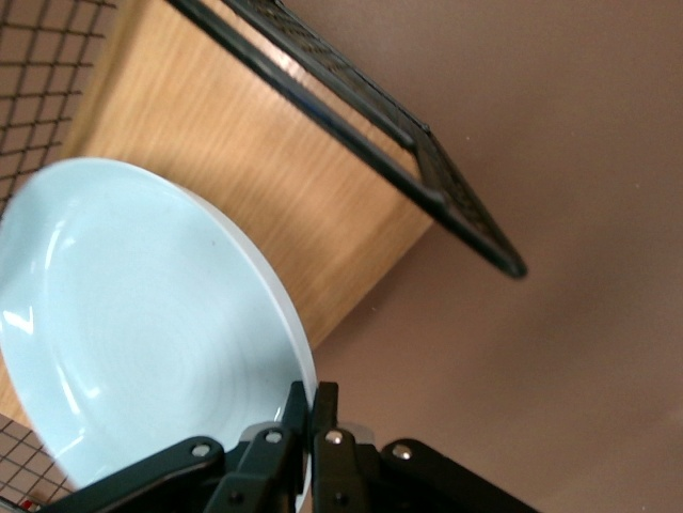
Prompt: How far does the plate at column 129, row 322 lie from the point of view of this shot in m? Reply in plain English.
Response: The scene depth at the plate at column 129, row 322 is 0.191 m.

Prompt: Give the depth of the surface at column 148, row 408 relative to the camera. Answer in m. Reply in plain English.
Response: The photo places the surface at column 148, row 408 at a depth of 0.208 m.

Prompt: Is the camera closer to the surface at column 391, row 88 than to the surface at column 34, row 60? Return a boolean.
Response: false

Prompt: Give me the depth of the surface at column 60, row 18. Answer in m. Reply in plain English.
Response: From the lens, the surface at column 60, row 18 is about 0.154 m away.

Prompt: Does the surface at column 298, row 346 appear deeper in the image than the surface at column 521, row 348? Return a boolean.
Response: false

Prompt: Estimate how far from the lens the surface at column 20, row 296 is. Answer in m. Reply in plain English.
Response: The z-distance from the camera to the surface at column 20, row 296 is 0.197 m.

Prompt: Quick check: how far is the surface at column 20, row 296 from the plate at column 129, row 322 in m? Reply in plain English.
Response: The segment joining the surface at column 20, row 296 and the plate at column 129, row 322 has a length of 0.057 m.

